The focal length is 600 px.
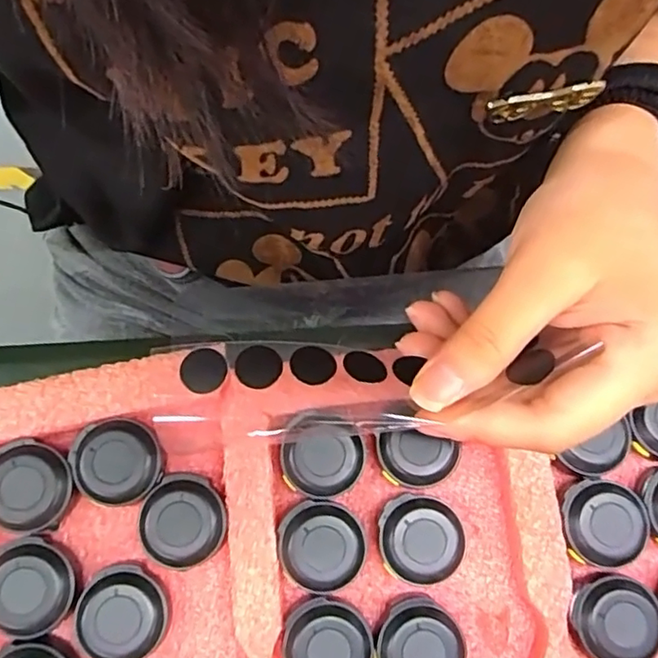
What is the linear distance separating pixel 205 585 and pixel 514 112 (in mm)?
187

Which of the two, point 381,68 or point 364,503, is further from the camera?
point 364,503

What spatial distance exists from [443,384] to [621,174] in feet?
0.266

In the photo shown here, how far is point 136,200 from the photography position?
0.258 metres

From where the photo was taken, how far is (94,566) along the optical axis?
0.661 feet

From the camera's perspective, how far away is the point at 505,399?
168 mm

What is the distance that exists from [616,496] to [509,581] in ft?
0.155

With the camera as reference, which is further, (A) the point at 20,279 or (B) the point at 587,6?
(A) the point at 20,279

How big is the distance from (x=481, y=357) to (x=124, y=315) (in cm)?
29.4

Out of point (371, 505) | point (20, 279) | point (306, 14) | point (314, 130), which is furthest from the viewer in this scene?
point (20, 279)

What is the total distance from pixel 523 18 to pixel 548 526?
0.514ft

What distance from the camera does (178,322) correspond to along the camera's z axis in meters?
0.399

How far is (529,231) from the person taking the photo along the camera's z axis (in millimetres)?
172

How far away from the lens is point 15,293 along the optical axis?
1026 mm

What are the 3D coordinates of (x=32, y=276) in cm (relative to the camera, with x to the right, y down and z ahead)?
(-51.8, -9.1, 104.5)

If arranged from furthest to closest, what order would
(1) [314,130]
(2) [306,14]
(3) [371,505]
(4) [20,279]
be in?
(4) [20,279] > (3) [371,505] > (1) [314,130] > (2) [306,14]

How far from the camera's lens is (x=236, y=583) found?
0.193m

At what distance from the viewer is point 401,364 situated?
0.183m

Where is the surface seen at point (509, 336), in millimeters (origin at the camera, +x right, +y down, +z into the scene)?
(50, 2, 166)

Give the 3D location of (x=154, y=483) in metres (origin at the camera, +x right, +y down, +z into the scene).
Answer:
(-0.059, 0.052, 0.200)

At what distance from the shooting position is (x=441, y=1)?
0.514 feet

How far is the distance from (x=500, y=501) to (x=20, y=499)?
0.536 feet

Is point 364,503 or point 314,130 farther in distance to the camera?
point 364,503
